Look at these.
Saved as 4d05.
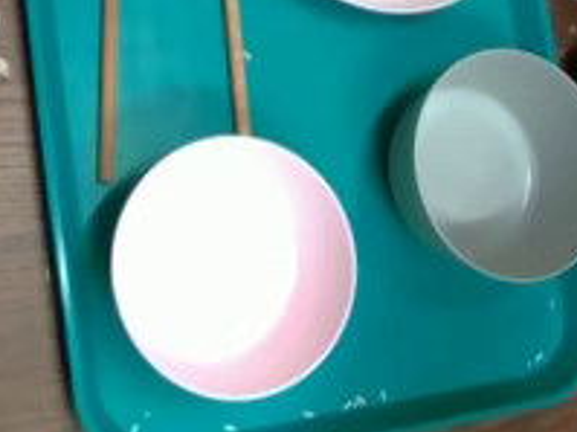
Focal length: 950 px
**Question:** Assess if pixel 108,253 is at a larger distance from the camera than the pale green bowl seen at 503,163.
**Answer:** nope

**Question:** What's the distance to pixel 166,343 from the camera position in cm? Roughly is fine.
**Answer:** Pixel 166,343 appears at a camera distance of 44 cm.

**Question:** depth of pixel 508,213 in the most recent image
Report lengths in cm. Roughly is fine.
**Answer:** The distance between the camera and pixel 508,213 in the most recent image comes out to 55 cm.

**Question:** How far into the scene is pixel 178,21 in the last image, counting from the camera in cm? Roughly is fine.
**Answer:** Pixel 178,21 in the last image appears at a camera distance of 49 cm.

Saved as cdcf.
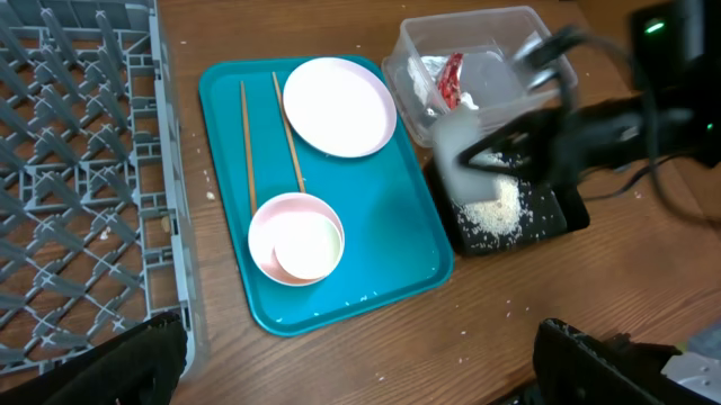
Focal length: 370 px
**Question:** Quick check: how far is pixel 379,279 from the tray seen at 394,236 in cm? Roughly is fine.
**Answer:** The straight-line distance between pixel 379,279 and the tray seen at 394,236 is 7 cm.

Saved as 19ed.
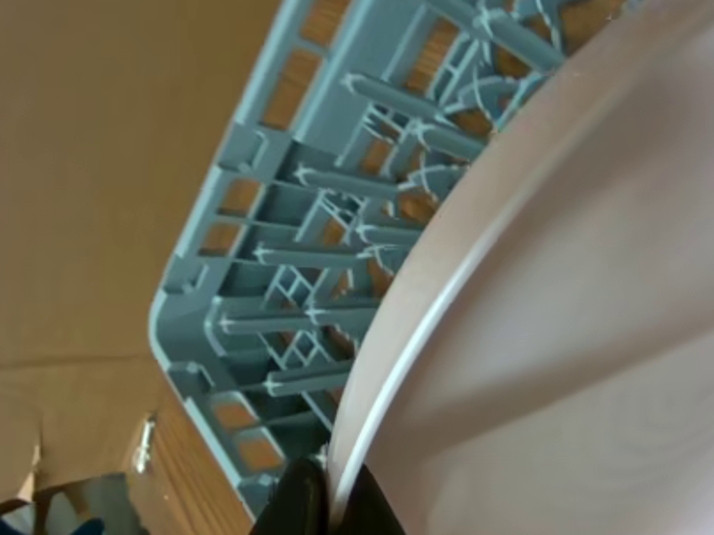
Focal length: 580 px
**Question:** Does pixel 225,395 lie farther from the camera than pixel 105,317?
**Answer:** nope

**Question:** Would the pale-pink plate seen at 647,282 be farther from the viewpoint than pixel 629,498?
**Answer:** nope

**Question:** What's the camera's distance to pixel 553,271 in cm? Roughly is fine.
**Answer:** Measured from the camera, pixel 553,271 is 11 cm away.

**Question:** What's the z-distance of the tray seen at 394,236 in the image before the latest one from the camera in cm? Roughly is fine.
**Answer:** The tray seen at 394,236 in the image before the latest one lies at roughly 55 cm from the camera.

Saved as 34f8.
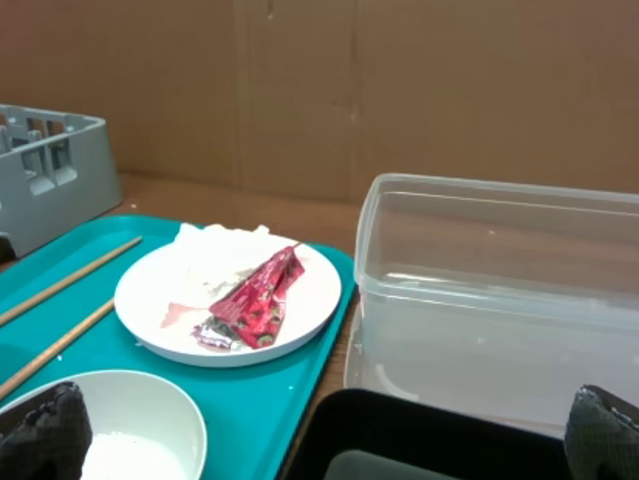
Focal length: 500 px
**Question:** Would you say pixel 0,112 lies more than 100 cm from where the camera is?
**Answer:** nope

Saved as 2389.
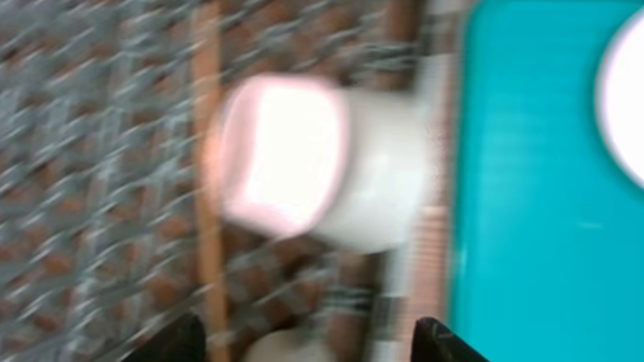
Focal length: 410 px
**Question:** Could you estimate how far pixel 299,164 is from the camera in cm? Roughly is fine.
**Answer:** The depth at pixel 299,164 is 25 cm.

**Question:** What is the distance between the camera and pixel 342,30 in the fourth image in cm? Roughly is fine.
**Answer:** Pixel 342,30 in the fourth image appears at a camera distance of 55 cm.

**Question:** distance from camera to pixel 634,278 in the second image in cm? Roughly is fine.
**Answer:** Along the camera's viewing axis, pixel 634,278 in the second image is 67 cm out.

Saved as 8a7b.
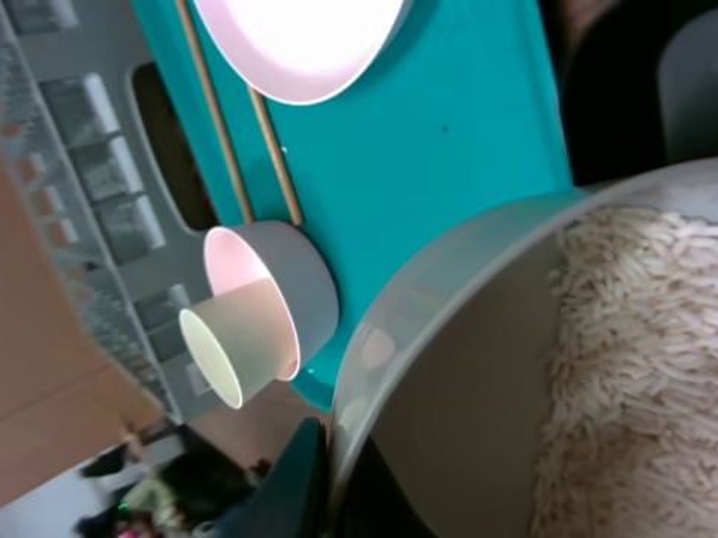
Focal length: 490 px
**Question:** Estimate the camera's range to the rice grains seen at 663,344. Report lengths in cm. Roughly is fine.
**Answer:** The rice grains seen at 663,344 are at a depth of 12 cm.

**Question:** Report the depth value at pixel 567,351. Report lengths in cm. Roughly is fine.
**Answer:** Pixel 567,351 is at a depth of 13 cm.

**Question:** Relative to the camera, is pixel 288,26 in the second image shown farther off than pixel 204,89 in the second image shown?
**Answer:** yep

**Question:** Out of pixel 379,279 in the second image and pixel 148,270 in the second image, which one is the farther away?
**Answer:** Between pixel 379,279 in the second image and pixel 148,270 in the second image, the object deeper in the scene is pixel 379,279 in the second image.

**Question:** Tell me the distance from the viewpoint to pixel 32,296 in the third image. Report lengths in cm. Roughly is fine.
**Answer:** Pixel 32,296 in the third image has a depth from the camera of 41 cm.

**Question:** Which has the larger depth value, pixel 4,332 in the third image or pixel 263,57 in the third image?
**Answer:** Looking at pixel 4,332 in the third image and pixel 263,57 in the third image, the one further back is pixel 4,332 in the third image.

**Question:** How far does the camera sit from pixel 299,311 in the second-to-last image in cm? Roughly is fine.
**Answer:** The depth at pixel 299,311 in the second-to-last image is 36 cm.

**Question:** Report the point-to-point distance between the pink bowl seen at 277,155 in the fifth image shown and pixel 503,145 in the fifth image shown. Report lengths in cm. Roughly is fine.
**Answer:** Measured in 3D, the distance from the pink bowl seen at 277,155 in the fifth image shown to pixel 503,145 in the fifth image shown is 22 cm.

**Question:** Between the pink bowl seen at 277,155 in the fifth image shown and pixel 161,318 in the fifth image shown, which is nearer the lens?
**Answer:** Of the two, pixel 161,318 in the fifth image shown and the pink bowl seen at 277,155 in the fifth image shown, the one nearest the camera is the pink bowl seen at 277,155 in the fifth image shown.

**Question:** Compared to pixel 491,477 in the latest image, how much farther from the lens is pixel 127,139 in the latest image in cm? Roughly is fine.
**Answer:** Behind pixel 491,477 in the latest image, at a greater camera distance, sits pixel 127,139 in the latest image, by 26 cm.

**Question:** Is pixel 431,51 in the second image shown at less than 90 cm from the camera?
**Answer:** yep

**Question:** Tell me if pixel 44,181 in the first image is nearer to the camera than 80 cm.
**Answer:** yep

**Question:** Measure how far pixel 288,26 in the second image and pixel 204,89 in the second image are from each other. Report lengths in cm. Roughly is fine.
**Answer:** The vector from pixel 288,26 in the second image to pixel 204,89 in the second image has a length of 20 cm.

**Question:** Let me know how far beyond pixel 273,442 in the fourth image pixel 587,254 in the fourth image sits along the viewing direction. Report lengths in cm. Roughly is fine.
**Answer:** The offset in depth of pixel 587,254 in the fourth image relative to pixel 273,442 in the fourth image is 12 cm.

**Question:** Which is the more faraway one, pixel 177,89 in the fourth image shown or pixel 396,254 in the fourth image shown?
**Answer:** Of the two, pixel 177,89 in the fourth image shown and pixel 396,254 in the fourth image shown, the farther is pixel 177,89 in the fourth image shown.

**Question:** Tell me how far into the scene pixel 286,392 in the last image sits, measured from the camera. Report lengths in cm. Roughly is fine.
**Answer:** The depth of pixel 286,392 in the last image is 49 cm.

